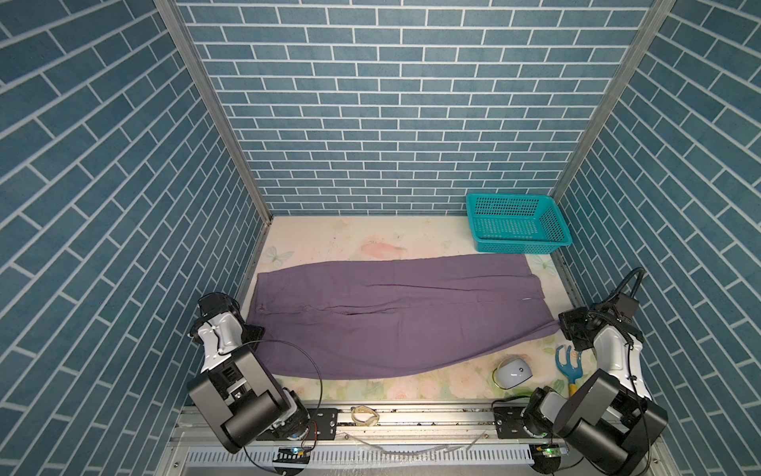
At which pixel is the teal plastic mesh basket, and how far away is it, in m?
(497, 223), 1.217 m
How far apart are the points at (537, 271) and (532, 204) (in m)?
0.287
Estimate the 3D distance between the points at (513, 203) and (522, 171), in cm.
14.4
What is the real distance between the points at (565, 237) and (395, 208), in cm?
65.7
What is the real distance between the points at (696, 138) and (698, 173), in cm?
7.9
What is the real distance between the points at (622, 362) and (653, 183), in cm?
52.9
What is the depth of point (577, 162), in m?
1.035
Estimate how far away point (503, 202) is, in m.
1.192
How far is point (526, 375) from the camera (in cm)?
76.3
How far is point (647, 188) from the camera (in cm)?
76.6
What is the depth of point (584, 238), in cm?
101.9
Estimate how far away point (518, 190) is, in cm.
117.8
